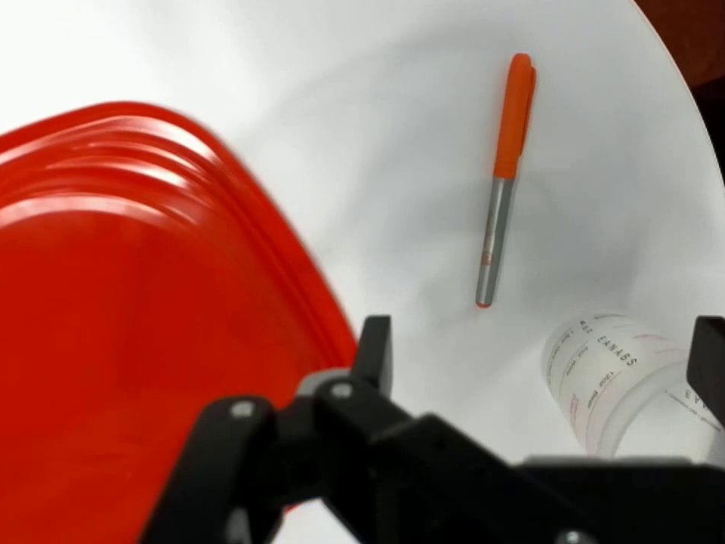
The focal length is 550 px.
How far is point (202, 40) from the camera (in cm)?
26.1
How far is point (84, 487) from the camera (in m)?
0.30
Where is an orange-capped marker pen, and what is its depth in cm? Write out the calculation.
Position in the image: (519, 88)
Opposite edges: (482, 307), (525, 55)
Span in the image = sqrt((525 - 482)^2 + (307 - 55)^2) = 256 px
Physical span: about 14.0 cm
Distance = focal length * physical span / span in the image = 550 * 14.0 / 256 = 30.1 cm
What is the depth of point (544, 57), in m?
0.30
